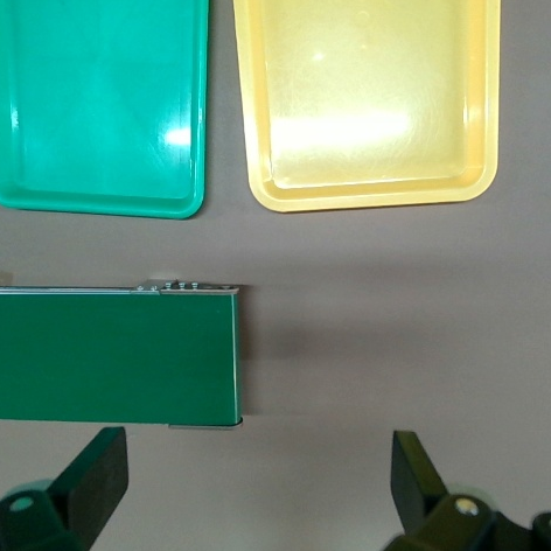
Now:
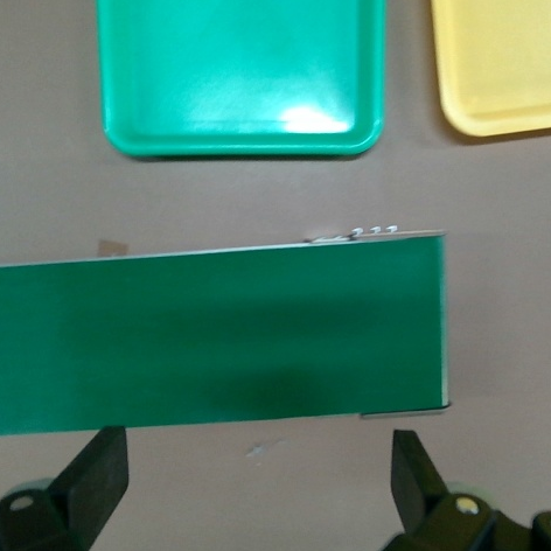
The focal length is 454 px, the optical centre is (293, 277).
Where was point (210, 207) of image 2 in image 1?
[76, 249]
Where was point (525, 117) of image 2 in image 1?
[319, 197]
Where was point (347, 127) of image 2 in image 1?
[182, 194]
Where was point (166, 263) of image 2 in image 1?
[21, 299]
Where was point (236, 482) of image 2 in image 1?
hidden
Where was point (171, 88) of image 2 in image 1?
[44, 153]
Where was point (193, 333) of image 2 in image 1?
[42, 353]
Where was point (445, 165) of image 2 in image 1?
[262, 228]
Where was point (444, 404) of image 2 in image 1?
[236, 422]
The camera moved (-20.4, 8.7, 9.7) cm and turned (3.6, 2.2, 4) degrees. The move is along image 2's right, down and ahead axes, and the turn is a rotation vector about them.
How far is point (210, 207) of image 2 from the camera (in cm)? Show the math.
Same point in image 1: (76, 249)
Lens distortion: small
With the camera's turn undone = (76, 249) rotated by (-3.6, -2.2, -4) degrees = (54, 293)
Disparity in x = 54 - 210 = -156 px
Pixels from centre = 54 - 293 = -239 px
Depth = (focal length * move right - pixels from centre * move ahead) / disparity = (454 * (-20.4) - (-239) * 9.7) / (-156) = (-9261.6 - (-2318.3)) / (-156) = -6943.3 / (-156) = 44.5 cm
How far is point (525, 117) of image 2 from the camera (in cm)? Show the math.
Same point in image 1: (319, 197)
Lens distortion: small
With the camera's turn undone = (319, 197) rotated by (-3.6, -2.2, -4) degrees = (297, 225)
Disparity in x = 297 - 525 = -228 px
Pixels from centre = 297 - 293 = 4 px
Depth = (focal length * move right - pixels from centre * move ahead) / disparity = (454 * (-20.4) - 4 * 9.7) / (-228) = (-9261.6 - 38.8) / (-228) = -9300.4 / (-228) = 40.8 cm
